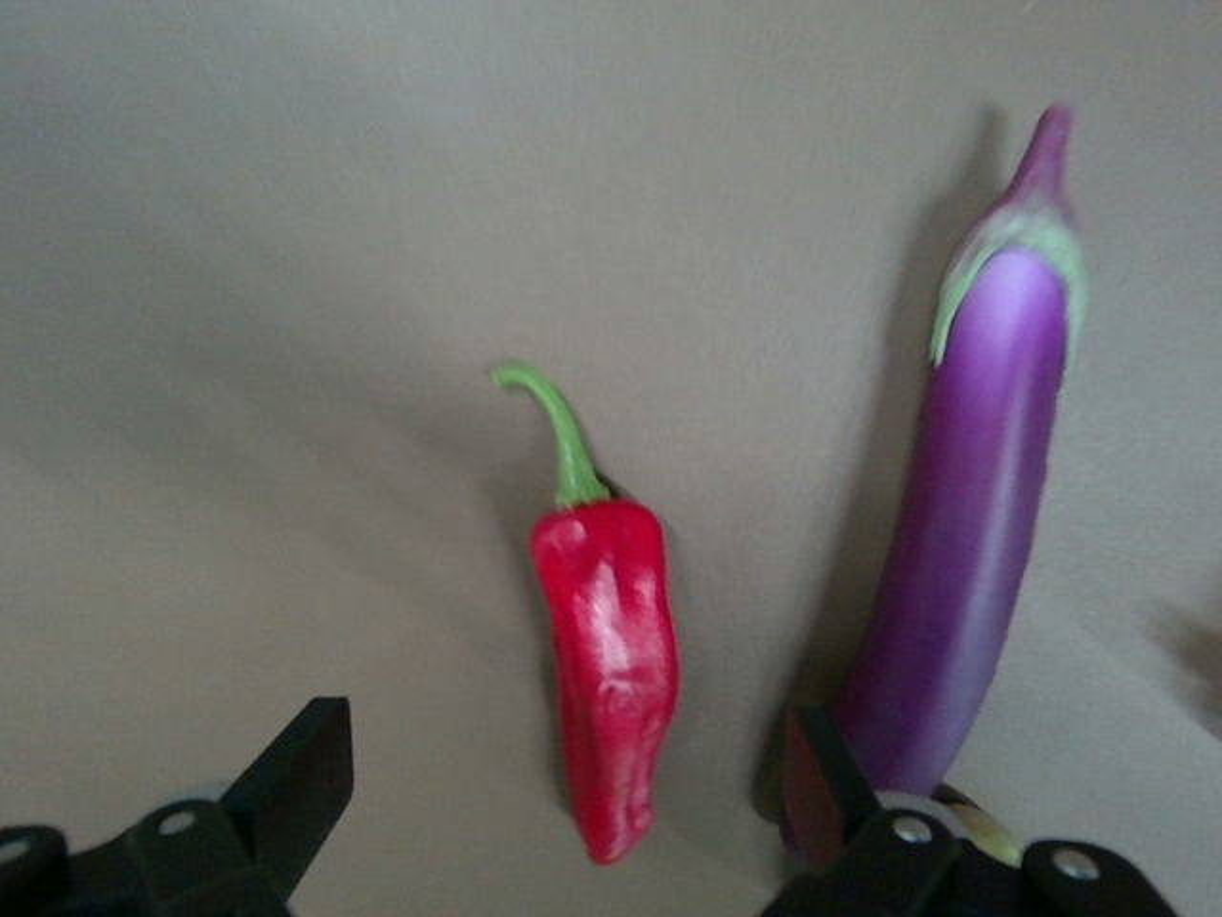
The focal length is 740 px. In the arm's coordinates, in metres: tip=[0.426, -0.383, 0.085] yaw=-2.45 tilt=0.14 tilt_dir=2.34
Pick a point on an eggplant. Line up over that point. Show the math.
Eggplant: pixel (965, 554)
Spot straight below the gripper: (580, 628)
Error right in the image ≈ 0.117 m
Error up in the image ≈ 0.020 m
Image right, in the arm's axes = (cos(yaw), sin(yaw)) = (cos(-2.45), sin(-2.45)) = (-0.770, -0.638)
Image up, in the arm's axes = (-sin(yaw), cos(yaw)) = (0.638, -0.770)
Move = error right × image right + error up × image up = 0.117 × (-0.770, -0.638) + 0.020 × (0.638, -0.770) = (-0.077, -0.090) m
Target = tip + move = (0.426, -0.383) + (-0.077, -0.090) = (0.349, -0.473) m
Distance to move = √((-0.077)² + (-0.090)²) = 0.118 m
Lined up to begin with (within 0.02 m)? 0.118 ≥ 0.02, so no
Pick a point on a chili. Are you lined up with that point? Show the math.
Chili: pixel (610, 671)
Spot straight below the gripper: (580, 628)
Error right in the image ≈ 0.008 m
Error up in the image ≈ -0.013 m
Image right, in the arm's axes = (cos(yaw), sin(yaw)) = (cos(-2.45), sin(-2.45)) = (-0.770, -0.638)
Image up, in the arm's axes = (-sin(yaw), cos(yaw)) = (0.638, -0.770)
Move = error right × image right + error up × image up = 0.008 × (-0.770, -0.638) + (-0.013) × (0.638, -0.770) = (-0.014, 0.005) m
Target = tip + move = (0.426, -0.383) + (-0.014, 0.005) = (0.412, -0.378) m
Distance to move = √((-0.014)² + 0.005²) = 0.015 m
Lined up (within 0.02 m)? 0.015 < 0.02, so yes
